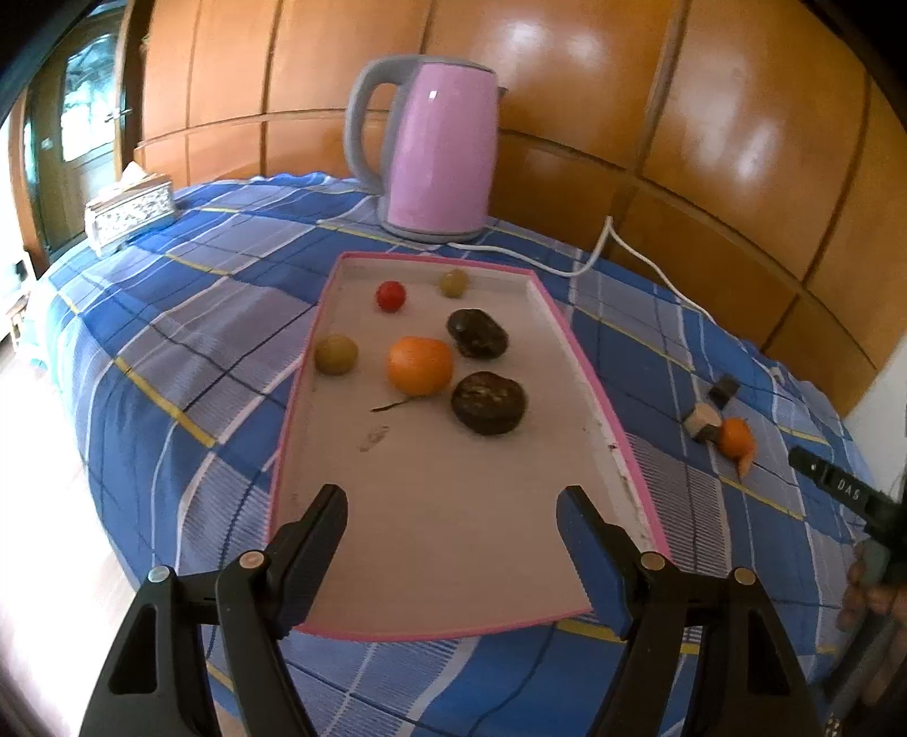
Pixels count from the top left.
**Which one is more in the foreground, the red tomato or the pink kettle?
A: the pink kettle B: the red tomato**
B: the red tomato

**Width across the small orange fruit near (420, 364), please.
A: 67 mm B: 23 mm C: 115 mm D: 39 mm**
D: 39 mm

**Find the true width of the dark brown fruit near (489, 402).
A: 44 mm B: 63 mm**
A: 44 mm

